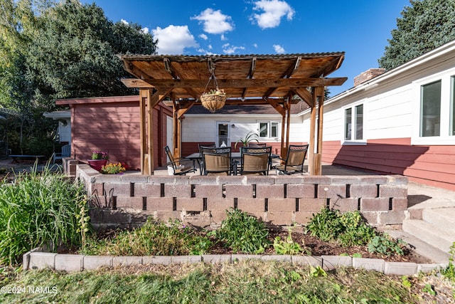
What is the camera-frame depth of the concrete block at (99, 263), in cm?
202.3
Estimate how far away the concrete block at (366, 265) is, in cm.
198.4
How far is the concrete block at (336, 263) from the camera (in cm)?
201.8
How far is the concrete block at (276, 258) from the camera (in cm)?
204.7
